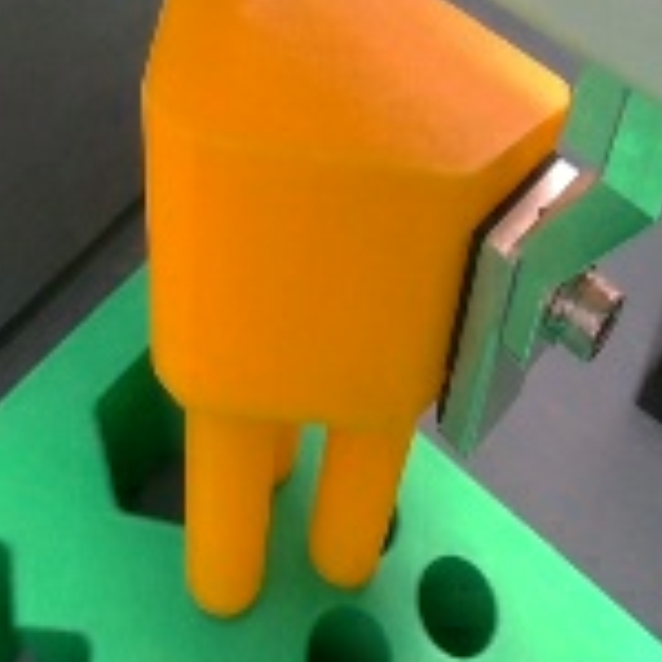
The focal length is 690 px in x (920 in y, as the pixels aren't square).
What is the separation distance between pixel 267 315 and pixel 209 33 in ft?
0.11

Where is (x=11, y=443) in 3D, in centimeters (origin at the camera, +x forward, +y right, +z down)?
(18.5, -8.8, 2.3)

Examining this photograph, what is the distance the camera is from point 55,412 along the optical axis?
0.629 ft

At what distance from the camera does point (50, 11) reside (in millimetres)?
277

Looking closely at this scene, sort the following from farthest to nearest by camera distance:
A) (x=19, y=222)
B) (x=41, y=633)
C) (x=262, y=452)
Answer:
(x=19, y=222) > (x=41, y=633) > (x=262, y=452)

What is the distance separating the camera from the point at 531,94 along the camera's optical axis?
116 millimetres

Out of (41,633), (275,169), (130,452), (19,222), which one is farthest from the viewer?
(19,222)

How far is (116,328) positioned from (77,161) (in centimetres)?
9.6

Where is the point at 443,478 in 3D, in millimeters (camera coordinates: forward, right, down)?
(198, 32, 32)

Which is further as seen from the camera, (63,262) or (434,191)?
(63,262)

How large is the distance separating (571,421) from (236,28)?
0.21 meters

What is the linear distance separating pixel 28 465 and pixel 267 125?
12.1cm

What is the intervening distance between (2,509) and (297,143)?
0.12 m

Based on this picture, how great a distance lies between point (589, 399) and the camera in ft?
0.95

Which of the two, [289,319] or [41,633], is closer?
[289,319]

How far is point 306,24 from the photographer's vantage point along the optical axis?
0.12 m

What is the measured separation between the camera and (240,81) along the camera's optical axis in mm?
105

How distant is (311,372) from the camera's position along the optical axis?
0.397 ft

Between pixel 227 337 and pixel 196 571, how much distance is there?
61 mm

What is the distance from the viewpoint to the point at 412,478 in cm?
19.7

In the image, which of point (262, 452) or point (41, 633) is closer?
point (262, 452)

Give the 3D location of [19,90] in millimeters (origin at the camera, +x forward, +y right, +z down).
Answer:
(267, -119, -69)

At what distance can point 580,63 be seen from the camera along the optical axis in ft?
1.37
